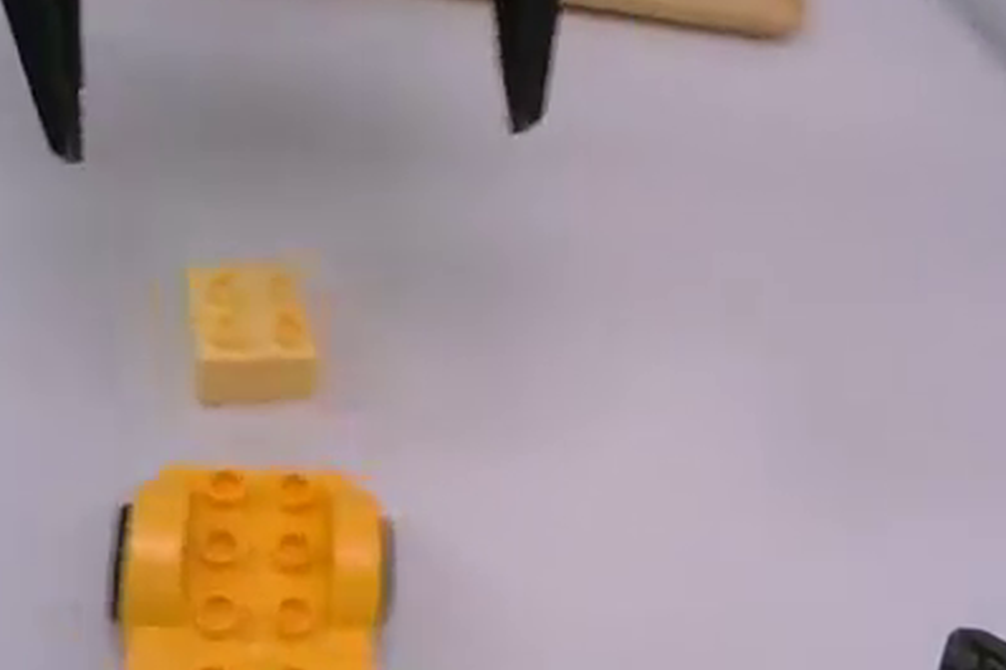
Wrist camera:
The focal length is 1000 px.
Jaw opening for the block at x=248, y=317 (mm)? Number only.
31
